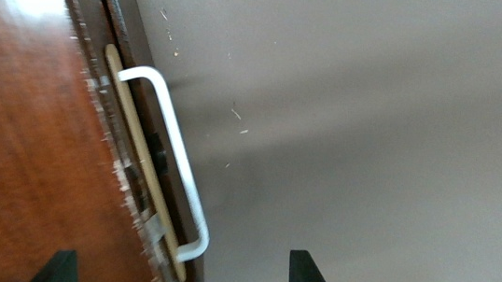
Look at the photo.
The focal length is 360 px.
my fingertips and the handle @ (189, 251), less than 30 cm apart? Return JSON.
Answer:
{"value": true}
